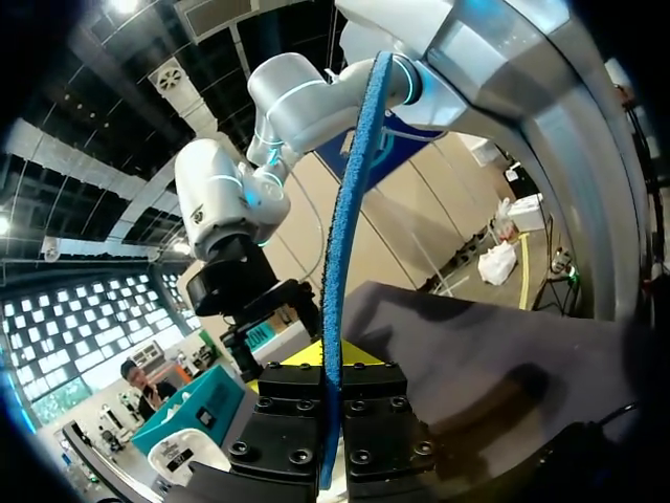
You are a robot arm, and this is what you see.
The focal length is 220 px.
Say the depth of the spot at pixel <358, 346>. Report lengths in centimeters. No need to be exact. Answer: 49 cm
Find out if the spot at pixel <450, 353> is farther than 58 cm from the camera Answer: no
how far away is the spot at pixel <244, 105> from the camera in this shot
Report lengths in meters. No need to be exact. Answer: 4.28 m
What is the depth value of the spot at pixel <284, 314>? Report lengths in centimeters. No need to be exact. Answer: 152 cm
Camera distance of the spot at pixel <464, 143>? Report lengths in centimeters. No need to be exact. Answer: 208 cm
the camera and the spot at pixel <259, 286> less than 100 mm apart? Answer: no
